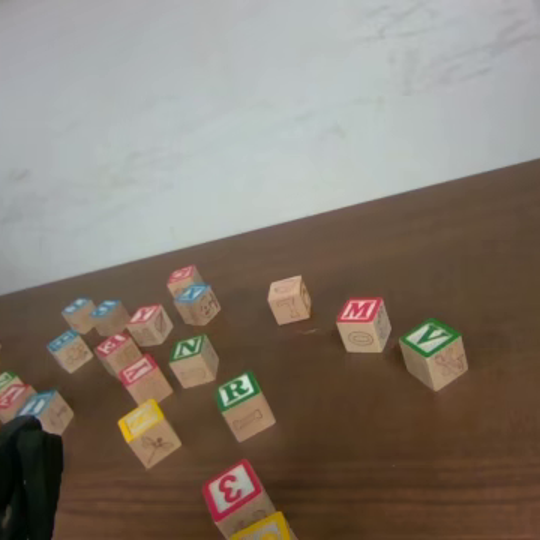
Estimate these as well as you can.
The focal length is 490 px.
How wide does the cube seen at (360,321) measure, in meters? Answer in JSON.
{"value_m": 0.039}
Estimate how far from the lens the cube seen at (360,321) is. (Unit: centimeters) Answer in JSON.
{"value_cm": 36.4}
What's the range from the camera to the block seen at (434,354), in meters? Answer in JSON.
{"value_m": 0.308}
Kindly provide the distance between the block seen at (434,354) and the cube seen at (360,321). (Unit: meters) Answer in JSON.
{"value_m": 0.069}
